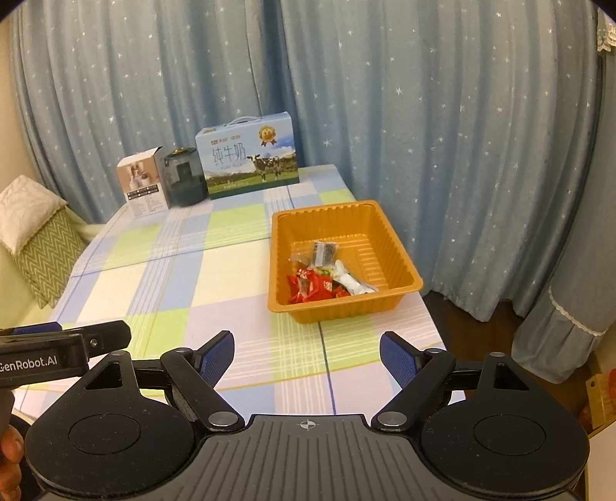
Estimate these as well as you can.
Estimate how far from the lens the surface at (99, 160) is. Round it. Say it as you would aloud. one hundred eleven centimetres
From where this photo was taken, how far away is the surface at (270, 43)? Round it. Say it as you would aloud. seventy-three centimetres
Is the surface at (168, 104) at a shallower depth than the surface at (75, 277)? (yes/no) no
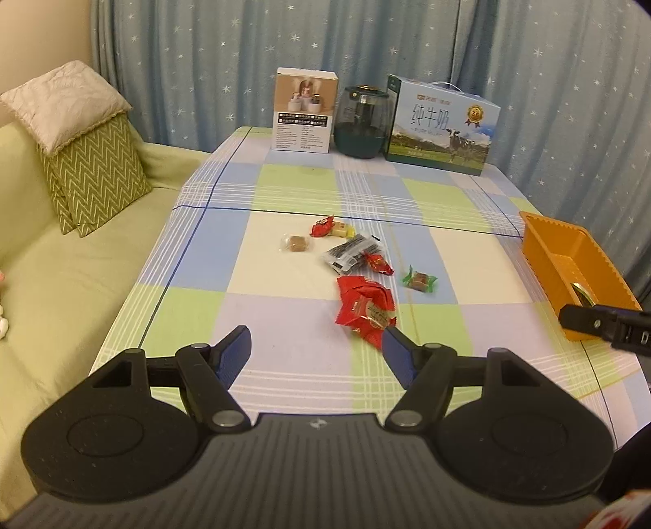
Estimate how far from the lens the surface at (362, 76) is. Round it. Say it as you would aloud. eighty-four centimetres
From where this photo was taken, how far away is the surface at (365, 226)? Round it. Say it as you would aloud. forty-eight centimetres
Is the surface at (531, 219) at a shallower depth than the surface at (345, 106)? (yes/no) yes
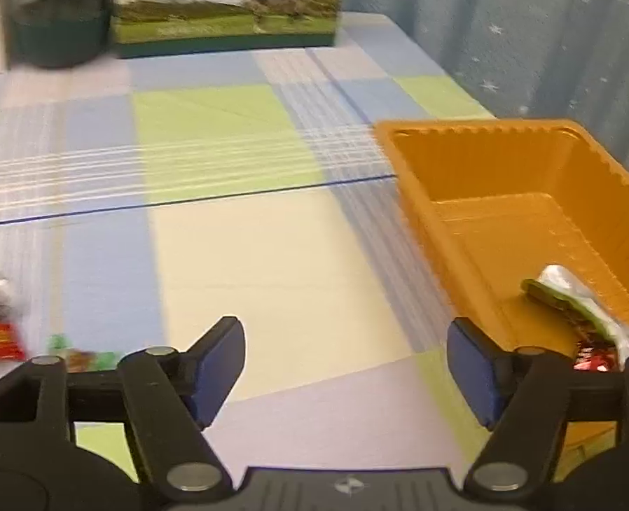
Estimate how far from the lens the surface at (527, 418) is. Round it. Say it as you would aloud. seven centimetres
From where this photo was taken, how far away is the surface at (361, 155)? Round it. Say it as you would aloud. forty-six centimetres
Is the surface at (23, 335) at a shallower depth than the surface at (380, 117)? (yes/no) yes
